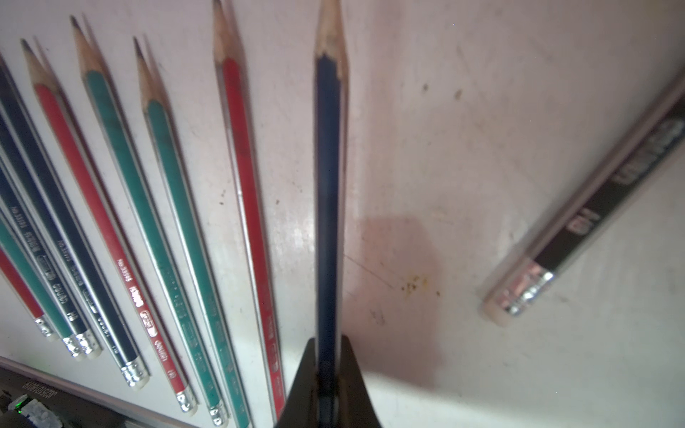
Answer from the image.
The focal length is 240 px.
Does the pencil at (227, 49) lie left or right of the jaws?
left

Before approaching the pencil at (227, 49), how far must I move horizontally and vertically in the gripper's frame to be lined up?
left: 3.2 centimetres / up: 9.7 centimetres

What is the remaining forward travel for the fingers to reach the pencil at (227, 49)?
roughly 2.2 centimetres

